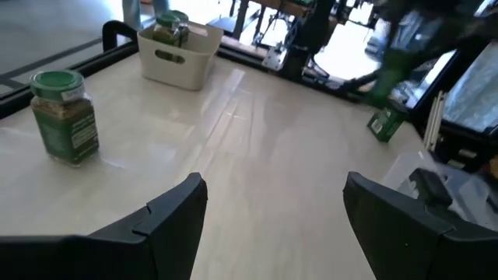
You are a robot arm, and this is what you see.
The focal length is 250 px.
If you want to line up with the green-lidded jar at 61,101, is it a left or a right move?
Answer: Left.
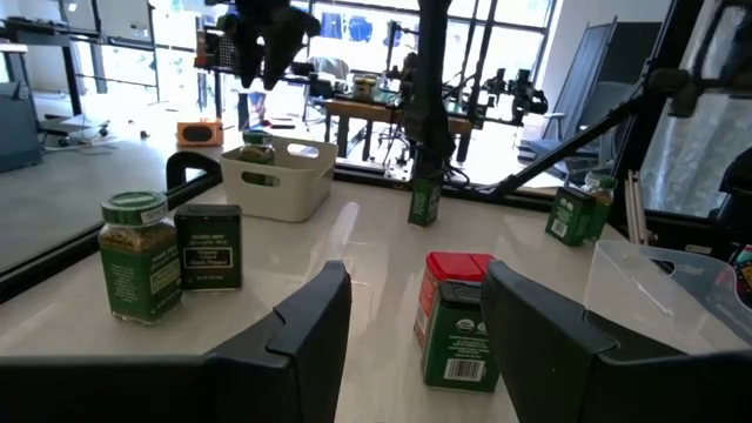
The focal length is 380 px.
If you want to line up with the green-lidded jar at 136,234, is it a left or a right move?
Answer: Left.
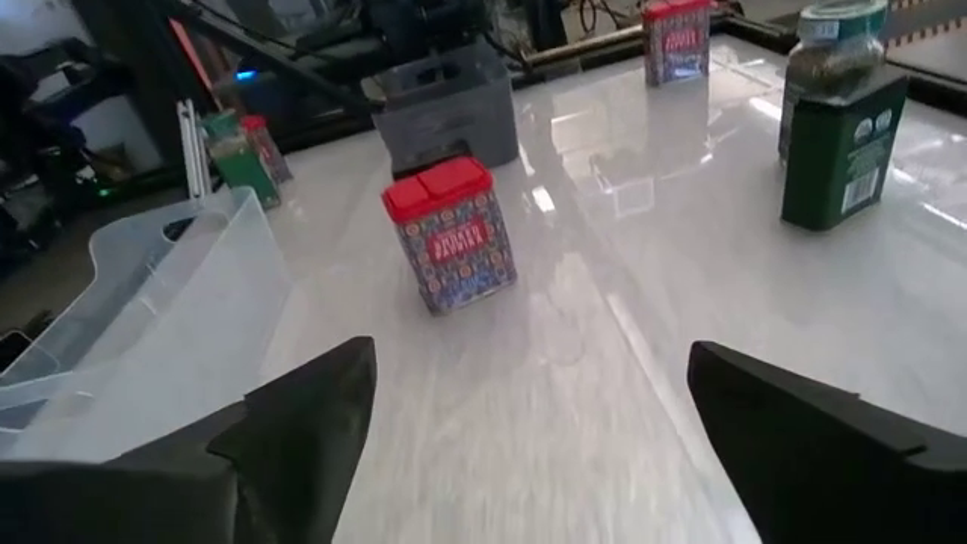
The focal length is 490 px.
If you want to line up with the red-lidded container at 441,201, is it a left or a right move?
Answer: Left.
